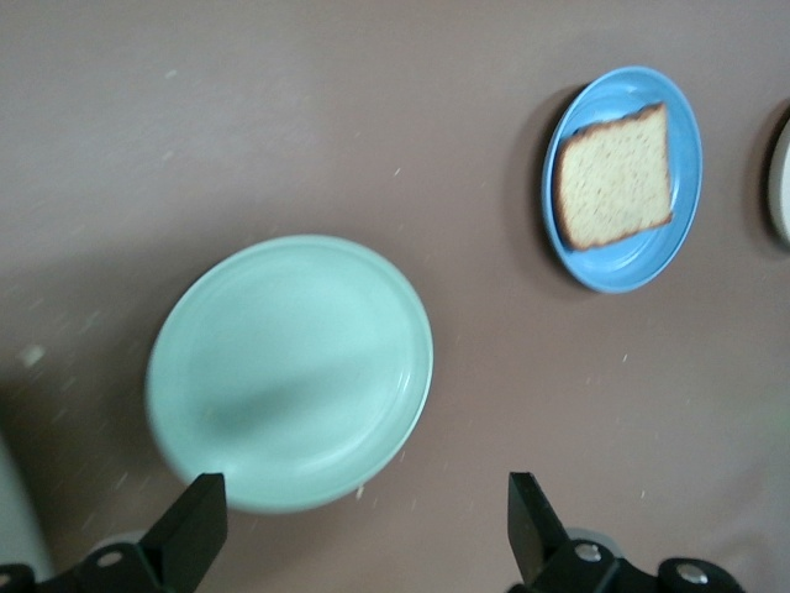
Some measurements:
Q: How far is the plate at column 623, row 266 displaced vertically from the end effector's aim, in the end effector frame?
A: up 0.070 m
Q: Is the slice at column 614, row 178 inside 0.9 m of the manipulator's finger tips? Reply YES or NO.
A: YES
Q: how far ahead along the gripper direction is the plate at column 623, row 266
A: 0.317 m
Q: Lateral offset, tool tip to the plate at column 623, row 266?
A: right 0.233 m
